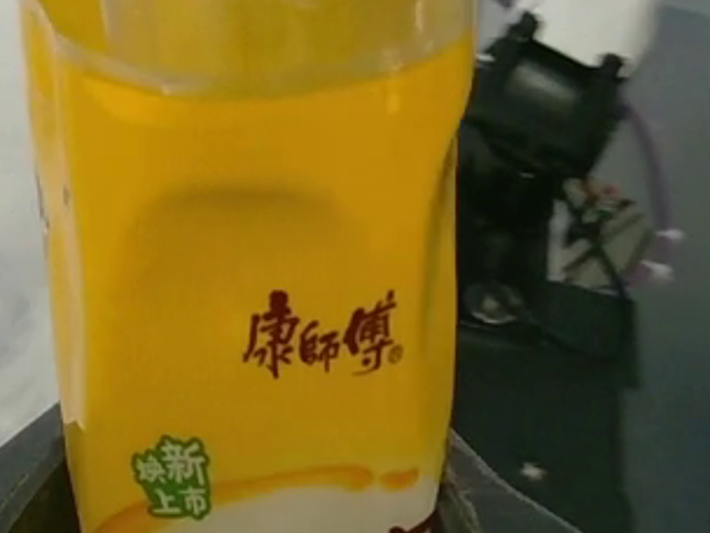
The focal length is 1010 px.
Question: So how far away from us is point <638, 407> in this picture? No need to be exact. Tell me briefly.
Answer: Approximately 23 in.

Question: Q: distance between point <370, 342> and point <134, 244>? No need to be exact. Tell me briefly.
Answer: 1 in or so.

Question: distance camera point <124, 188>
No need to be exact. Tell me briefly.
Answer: 3 in, roughly.

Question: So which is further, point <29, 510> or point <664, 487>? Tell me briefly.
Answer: Looks like point <664, 487>.

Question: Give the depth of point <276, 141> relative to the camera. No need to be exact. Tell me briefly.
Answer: The depth is 3 in.

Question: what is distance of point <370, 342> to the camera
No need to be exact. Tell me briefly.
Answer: About 4 in from the camera.

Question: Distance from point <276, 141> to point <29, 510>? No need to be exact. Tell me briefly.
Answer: Approximately 2 in.

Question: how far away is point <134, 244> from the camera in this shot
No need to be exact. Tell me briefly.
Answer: Point <134, 244> sits about 3 in away.

